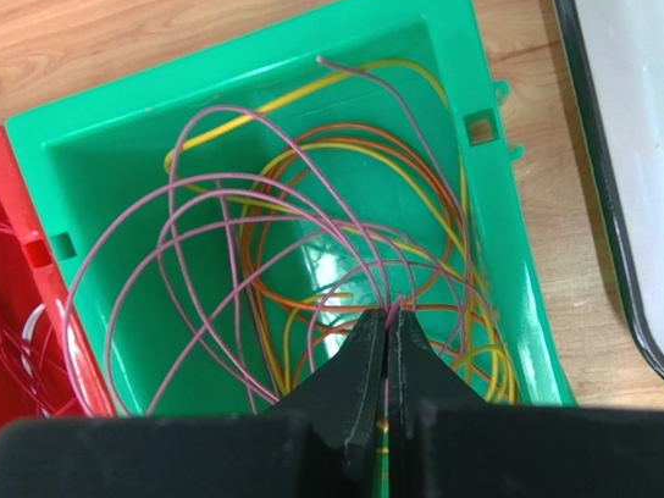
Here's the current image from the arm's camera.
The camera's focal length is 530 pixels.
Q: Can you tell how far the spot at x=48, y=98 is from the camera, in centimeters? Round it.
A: I'd estimate 23 cm.
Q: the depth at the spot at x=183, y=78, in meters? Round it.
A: Maybe 0.13 m.
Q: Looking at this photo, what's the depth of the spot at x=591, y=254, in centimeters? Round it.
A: 18 cm.
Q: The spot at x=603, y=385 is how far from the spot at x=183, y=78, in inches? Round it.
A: Approximately 7 in.
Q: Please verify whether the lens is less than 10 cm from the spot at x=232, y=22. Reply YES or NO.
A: NO
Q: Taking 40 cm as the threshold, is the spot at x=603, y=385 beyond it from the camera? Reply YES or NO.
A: NO
